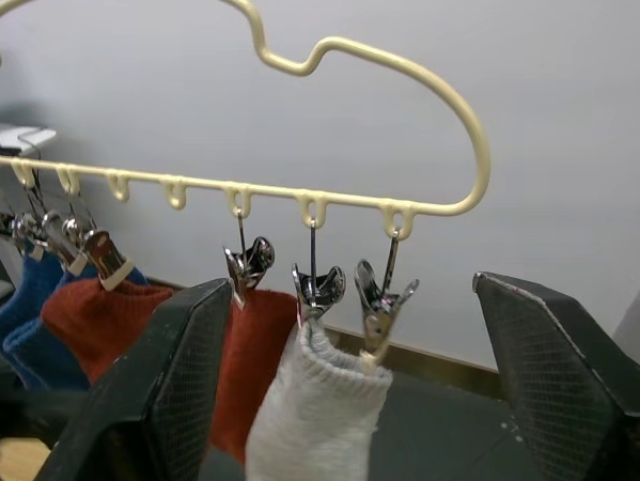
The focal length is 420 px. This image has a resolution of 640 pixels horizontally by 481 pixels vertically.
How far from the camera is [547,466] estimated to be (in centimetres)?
7.3

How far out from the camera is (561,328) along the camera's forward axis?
7.2 cm

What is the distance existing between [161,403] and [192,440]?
1.5 cm

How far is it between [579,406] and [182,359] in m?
0.065

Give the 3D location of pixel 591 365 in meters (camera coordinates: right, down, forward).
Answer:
(0.042, 0.019, 0.064)

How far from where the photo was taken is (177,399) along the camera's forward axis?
0.220 ft

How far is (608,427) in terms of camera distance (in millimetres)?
60

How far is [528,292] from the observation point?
0.276ft

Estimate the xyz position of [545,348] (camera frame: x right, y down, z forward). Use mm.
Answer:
(40, 19, 74)

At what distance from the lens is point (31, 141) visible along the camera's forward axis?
952 millimetres

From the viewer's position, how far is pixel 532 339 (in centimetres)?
7.8

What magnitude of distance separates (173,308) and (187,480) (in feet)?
0.100

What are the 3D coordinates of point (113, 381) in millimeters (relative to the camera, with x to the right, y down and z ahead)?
(-32, 22, 65)

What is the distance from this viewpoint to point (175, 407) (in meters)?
0.067

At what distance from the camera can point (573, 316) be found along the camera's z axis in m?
0.075
